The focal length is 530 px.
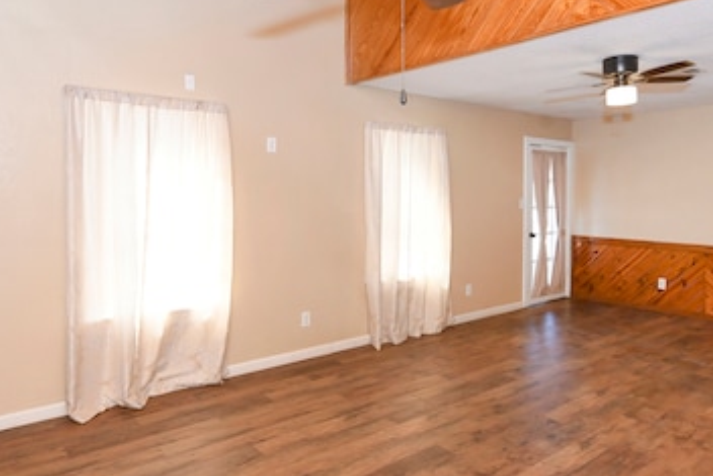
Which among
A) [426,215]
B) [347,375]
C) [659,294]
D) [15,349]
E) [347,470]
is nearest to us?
[347,470]

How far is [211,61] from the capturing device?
3866 millimetres

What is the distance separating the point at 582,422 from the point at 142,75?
3.64 metres

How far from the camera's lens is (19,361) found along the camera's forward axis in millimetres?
3366

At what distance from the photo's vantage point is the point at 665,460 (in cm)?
286

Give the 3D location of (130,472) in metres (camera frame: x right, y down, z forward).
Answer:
(-1.15, 1.18, 2.85)

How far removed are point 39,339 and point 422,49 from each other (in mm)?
3190

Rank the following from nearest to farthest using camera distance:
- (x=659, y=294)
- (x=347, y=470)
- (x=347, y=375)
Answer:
(x=347, y=470), (x=347, y=375), (x=659, y=294)

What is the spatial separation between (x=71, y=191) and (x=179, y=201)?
2.22 ft

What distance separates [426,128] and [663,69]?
2.20 meters

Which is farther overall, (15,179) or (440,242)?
(440,242)

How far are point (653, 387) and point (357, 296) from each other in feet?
7.97

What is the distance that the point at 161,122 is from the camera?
3665 mm

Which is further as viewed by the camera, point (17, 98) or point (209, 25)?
point (209, 25)

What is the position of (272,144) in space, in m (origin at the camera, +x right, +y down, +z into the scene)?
(-0.67, -0.77, 4.24)

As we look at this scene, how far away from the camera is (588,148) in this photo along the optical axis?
6.81 m

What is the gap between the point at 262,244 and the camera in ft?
14.0

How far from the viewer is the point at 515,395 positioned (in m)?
3.76

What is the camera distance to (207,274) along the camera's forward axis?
3.94 meters

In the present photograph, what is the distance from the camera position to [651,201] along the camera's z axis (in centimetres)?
626

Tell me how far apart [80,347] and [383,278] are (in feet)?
8.29

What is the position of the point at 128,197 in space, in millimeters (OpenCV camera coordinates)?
(-1517, -288, 3588)

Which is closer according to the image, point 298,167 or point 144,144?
point 144,144
